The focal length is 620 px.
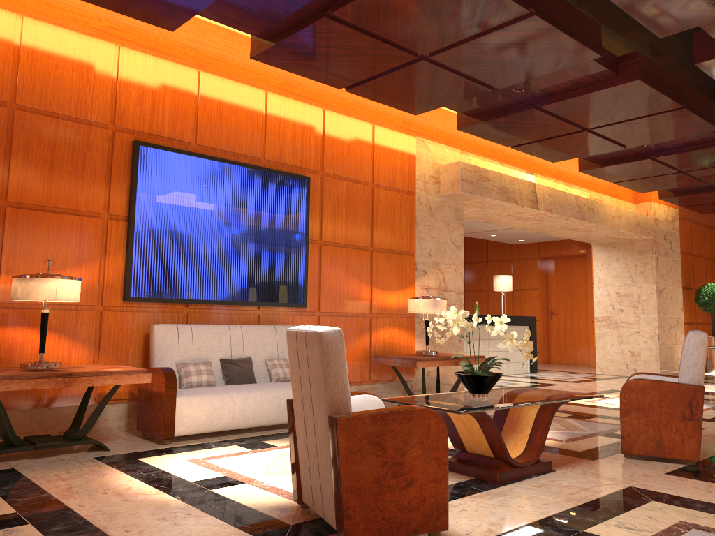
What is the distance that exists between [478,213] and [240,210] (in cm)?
481

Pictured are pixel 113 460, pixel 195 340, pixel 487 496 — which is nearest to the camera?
pixel 487 496

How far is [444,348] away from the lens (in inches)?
329

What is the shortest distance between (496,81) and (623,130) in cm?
230

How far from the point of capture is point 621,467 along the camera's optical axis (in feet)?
14.2

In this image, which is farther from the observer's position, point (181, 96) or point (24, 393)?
point (181, 96)

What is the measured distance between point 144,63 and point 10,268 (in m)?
2.20

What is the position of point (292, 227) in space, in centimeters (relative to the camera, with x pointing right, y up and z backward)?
(-70, 17, -670)

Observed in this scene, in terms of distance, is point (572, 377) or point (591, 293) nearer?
point (572, 377)

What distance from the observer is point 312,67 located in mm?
5637

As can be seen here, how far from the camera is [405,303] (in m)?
7.85

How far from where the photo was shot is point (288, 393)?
565 centimetres

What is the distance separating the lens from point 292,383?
10.6ft

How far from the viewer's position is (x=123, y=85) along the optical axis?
5613 millimetres

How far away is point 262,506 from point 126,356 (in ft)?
8.65

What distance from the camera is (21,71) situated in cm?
505

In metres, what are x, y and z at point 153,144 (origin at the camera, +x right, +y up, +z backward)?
(-1.87, 0.91, -5.70)

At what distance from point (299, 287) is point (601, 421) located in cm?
346

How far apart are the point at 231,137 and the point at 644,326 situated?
965 cm

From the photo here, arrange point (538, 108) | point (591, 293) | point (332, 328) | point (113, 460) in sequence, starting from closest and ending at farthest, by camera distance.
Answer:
point (332, 328) → point (113, 460) → point (538, 108) → point (591, 293)

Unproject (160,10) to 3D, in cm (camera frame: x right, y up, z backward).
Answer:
(-148, 175, -465)

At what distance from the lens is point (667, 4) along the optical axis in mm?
4436

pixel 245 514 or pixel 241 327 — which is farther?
pixel 241 327
